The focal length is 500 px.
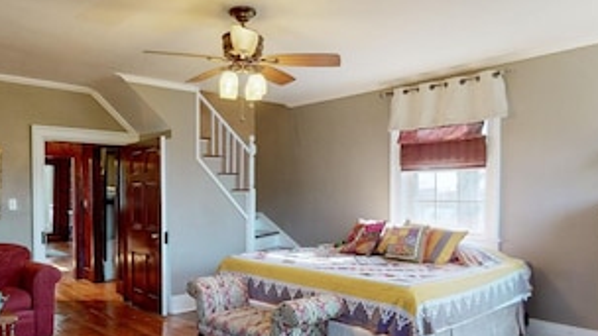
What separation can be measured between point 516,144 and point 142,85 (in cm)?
377

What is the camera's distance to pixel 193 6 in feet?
10.9

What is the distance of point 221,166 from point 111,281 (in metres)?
2.96

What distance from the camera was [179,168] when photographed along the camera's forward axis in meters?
5.54

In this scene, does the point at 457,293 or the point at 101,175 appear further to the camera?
the point at 101,175

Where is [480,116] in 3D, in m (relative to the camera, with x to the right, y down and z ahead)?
(1.70, -0.47, 4.89)

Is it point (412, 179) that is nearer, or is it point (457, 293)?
point (457, 293)

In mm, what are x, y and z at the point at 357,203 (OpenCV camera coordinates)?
(661, 437, 5934)

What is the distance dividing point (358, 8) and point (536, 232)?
2.64 meters

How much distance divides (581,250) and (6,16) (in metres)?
4.86

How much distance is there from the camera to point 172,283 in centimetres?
542

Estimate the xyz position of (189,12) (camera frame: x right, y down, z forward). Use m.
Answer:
(-0.76, -1.05, 3.42)

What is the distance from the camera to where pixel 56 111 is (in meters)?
5.50

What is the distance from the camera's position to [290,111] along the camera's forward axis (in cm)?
688

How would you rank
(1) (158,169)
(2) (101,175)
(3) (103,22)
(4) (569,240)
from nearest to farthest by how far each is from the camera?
(3) (103,22), (4) (569,240), (1) (158,169), (2) (101,175)

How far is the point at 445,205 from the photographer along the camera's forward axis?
525 centimetres

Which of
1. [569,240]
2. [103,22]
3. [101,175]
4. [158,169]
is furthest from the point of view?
[101,175]

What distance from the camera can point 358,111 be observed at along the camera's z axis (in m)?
6.01

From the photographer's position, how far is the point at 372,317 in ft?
11.1

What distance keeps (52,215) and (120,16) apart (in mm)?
9362

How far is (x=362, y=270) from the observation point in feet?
12.9

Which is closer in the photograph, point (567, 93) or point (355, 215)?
point (567, 93)

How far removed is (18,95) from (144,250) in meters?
2.20
